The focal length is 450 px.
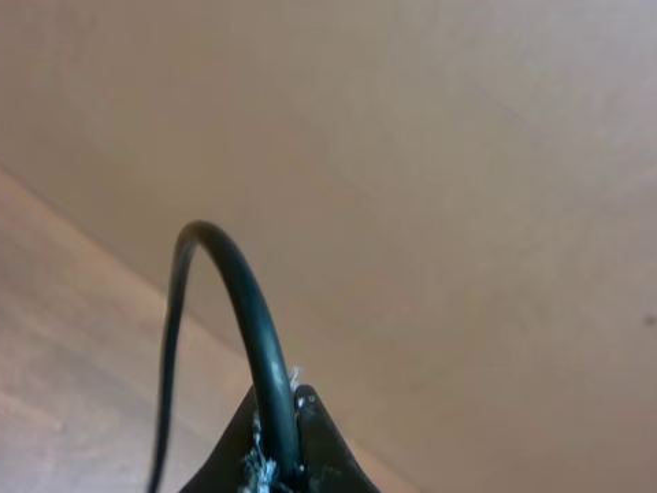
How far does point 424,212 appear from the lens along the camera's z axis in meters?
0.563

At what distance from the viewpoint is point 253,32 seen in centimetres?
48.0

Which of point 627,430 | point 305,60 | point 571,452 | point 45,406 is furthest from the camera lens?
point 571,452

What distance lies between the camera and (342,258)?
62.3 centimetres

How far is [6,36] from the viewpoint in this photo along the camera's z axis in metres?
0.533

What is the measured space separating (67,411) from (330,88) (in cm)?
51.2

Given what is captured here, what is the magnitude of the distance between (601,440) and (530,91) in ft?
1.856

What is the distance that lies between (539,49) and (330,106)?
0.699 feet

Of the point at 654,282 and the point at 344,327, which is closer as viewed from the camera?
the point at 654,282

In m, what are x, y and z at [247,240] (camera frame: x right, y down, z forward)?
(-0.119, -0.009, 0.639)

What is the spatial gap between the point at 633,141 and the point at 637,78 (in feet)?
0.207

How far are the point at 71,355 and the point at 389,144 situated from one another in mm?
500

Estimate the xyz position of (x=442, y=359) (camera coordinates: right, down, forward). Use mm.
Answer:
(172, 172, 692)

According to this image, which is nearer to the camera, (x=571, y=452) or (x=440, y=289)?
(x=440, y=289)

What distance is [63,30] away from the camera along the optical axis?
20.30 inches

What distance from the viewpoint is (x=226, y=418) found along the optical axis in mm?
687

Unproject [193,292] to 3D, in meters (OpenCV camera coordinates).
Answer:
(-0.224, 0.076, 0.718)

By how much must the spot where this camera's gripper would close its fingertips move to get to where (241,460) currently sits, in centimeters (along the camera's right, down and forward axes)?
(-0.3, -0.4, -3.4)

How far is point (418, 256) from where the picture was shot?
599mm

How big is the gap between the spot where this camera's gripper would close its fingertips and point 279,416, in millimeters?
20

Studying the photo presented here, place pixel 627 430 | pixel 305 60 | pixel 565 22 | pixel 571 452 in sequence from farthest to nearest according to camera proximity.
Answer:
pixel 571 452 > pixel 627 430 > pixel 305 60 > pixel 565 22

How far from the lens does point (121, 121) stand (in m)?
0.570

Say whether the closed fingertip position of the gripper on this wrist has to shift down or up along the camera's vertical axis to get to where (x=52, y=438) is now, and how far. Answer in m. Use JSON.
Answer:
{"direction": "down", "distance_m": 0.200}

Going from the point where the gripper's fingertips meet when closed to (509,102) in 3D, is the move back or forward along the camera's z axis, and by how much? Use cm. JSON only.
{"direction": "forward", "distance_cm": 37.8}

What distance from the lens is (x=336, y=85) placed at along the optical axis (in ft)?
1.627

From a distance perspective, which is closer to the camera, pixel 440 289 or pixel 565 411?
pixel 440 289

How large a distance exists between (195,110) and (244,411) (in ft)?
1.736
